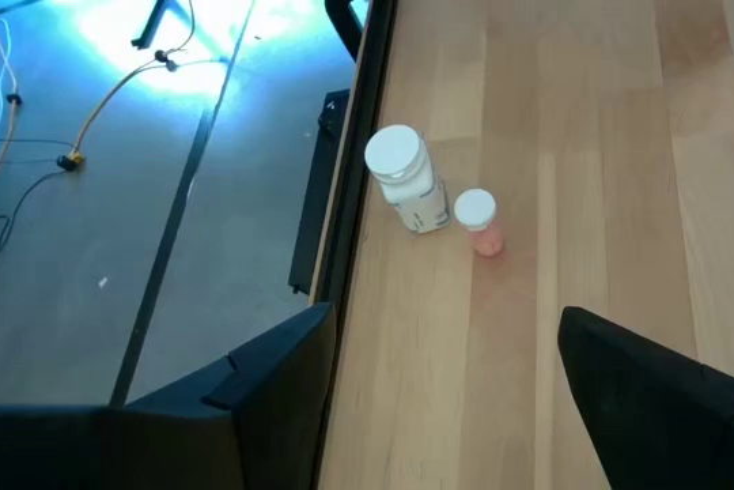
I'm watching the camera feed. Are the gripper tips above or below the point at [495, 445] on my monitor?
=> above
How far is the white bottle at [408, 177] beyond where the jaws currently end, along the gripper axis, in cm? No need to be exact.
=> roughly 19 cm
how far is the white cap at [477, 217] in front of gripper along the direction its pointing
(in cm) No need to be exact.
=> roughly 17 cm
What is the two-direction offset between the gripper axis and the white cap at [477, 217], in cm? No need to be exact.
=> 3 cm to the right / 2 cm down
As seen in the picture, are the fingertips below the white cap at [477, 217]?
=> yes
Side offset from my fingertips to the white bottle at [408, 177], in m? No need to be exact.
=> 0.01 m to the left
